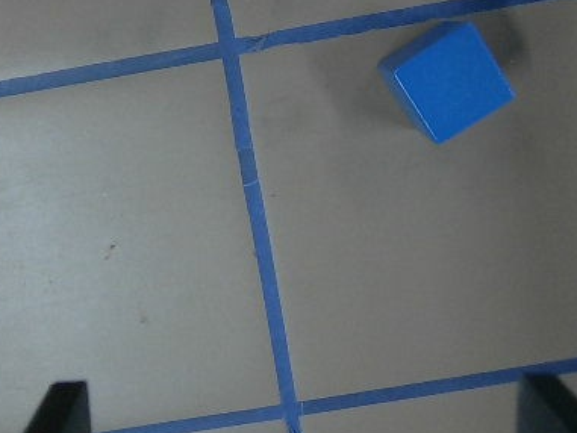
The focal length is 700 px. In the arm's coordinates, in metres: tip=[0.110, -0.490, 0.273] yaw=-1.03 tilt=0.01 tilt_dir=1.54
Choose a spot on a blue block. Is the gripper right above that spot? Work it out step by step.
Blue block: pixel (444, 77)
Where the gripper would land: (272, 185)
Error right in the image ≈ 0.092 m
Error up in the image ≈ 0.065 m
Image right, in the arm's axes = (cos(yaw), sin(yaw)) = (cos(-1.03), sin(-1.03)) = (0.515, -0.857)
Image up, in the arm's axes = (-sin(yaw), cos(yaw)) = (0.857, 0.515)
Move = error right × image right + error up × image up = 0.092 × (0.515, -0.857) + 0.065 × (0.857, 0.515) = (0.103, -0.045) m
Goal = tip + move = (0.110, -0.490) + (0.103, -0.045) = (0.213, -0.535) m
Distance to move = √(0.103² + (-0.045)²) = 0.112 m
Lined up (within 0.02 m)? 0.112 ≥ 0.02, so no
